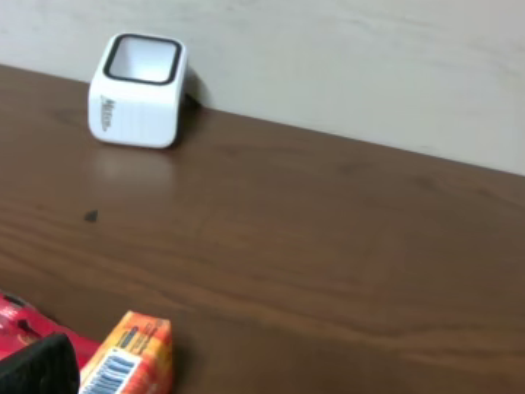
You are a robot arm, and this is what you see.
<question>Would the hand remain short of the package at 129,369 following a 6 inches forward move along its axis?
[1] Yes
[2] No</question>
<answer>2</answer>
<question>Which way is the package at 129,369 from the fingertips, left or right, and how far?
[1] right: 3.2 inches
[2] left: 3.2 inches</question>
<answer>2</answer>
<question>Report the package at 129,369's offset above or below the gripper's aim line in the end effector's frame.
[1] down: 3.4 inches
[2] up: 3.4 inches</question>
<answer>1</answer>
